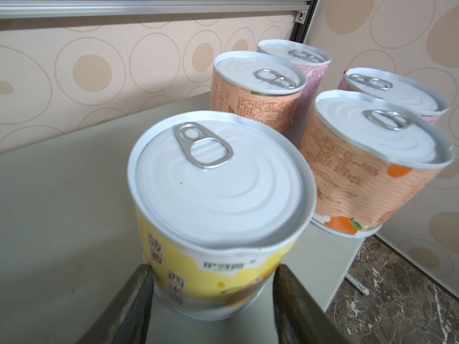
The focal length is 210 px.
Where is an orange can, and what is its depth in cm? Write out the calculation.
Position in the image: (257, 85)
Edges: (213, 73), (298, 101)
Apparent span = √((298 - 213)² + (101 - 73)²) = 89 px
Real span ≈ 6.6 cm
Distance = focal length × real span / apparent span = 210 × 6.6 / 89 = 15.6 cm
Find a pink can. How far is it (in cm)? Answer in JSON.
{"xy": [383, 85], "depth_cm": 17.8}
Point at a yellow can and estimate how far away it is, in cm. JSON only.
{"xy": [222, 184], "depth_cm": 8.1}
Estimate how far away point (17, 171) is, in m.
0.147
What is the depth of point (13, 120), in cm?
30.8
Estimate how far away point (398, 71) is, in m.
0.476
